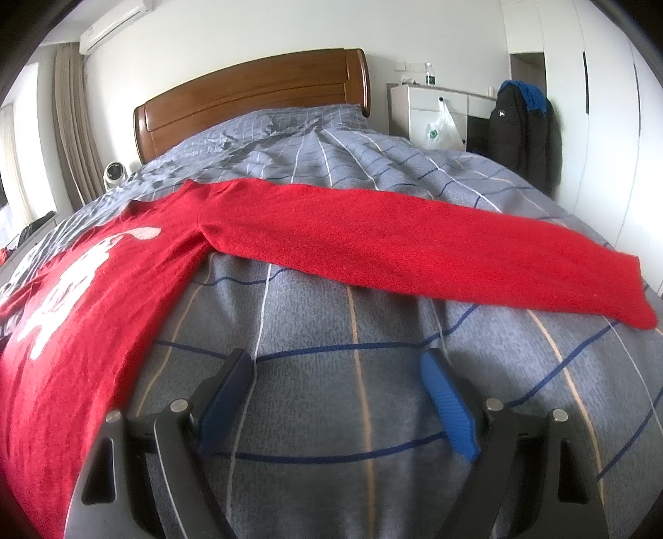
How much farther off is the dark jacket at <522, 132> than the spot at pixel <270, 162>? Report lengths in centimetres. 60.4 cm
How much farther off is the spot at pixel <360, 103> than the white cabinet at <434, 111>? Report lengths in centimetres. 22.1 cm
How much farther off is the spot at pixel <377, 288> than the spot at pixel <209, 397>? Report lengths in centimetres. 5.8 cm
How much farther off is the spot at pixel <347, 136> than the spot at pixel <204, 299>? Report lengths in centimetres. 34.5 cm
